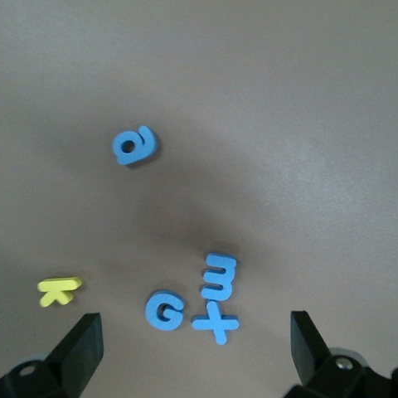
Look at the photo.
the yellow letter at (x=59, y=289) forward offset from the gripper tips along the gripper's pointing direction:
9.7 centimeters
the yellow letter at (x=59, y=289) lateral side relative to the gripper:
Left
